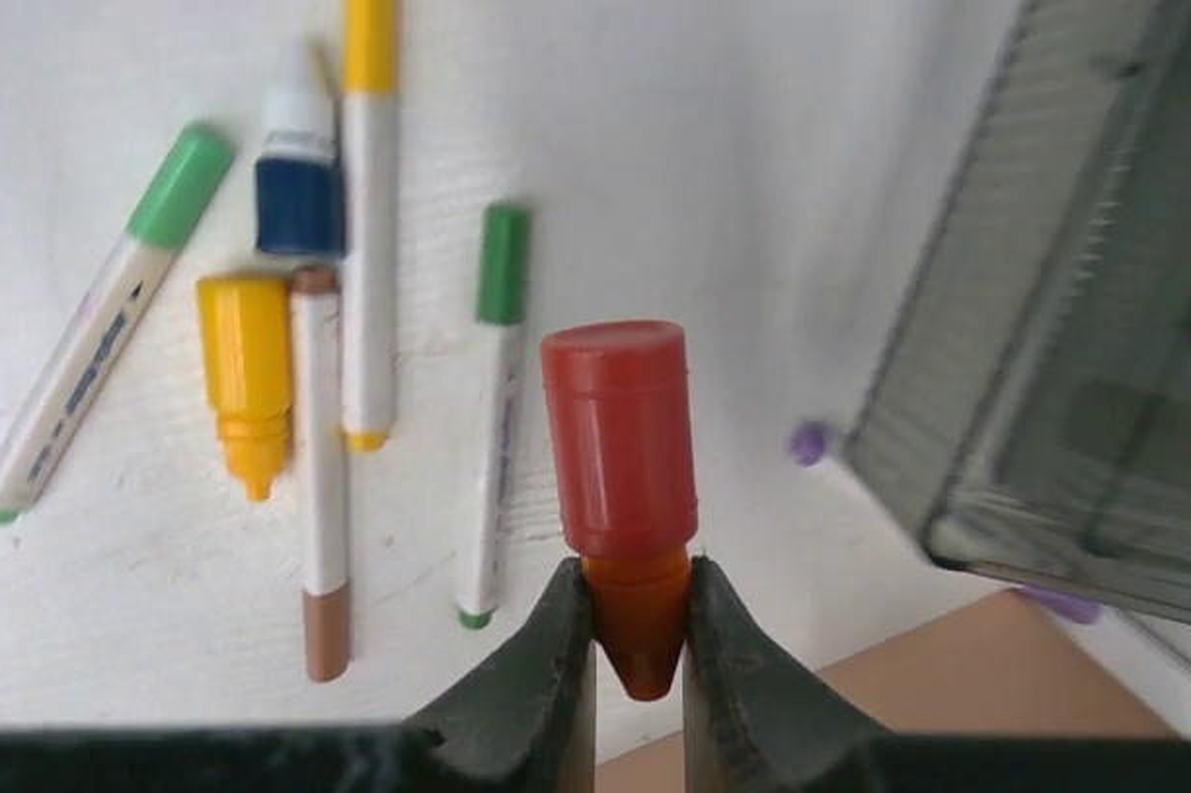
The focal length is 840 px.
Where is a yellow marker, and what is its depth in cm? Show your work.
Pixel: (246, 380)
Edges: (242, 273), (251, 501)
Span in pixels = √((251 − 242)² + (501 − 273)²) = 228 px
Actual span ≈ 6.1 cm
Depth = focal length × actual span / span in pixels = 840 × 6.1 / 228 = 22.5 cm
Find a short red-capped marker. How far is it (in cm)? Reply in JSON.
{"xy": [618, 439], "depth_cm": 11.1}
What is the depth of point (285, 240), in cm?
20.3
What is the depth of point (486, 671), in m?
0.093
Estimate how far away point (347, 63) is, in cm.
20.3
